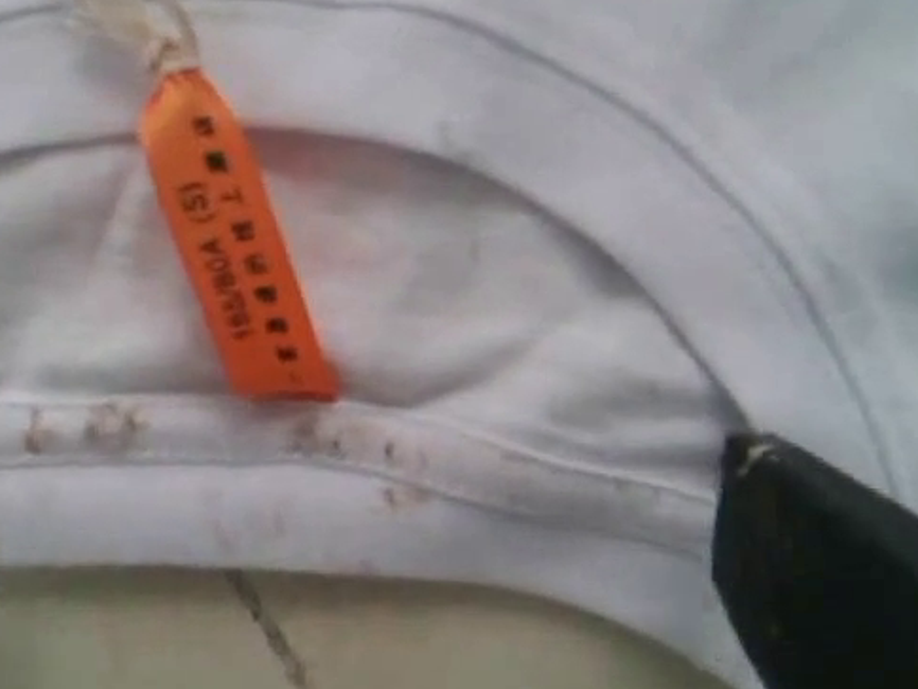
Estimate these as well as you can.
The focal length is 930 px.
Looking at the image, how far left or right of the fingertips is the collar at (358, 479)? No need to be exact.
right: 2 millimetres
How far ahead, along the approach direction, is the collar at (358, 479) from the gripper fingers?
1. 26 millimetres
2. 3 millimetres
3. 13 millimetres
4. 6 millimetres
1
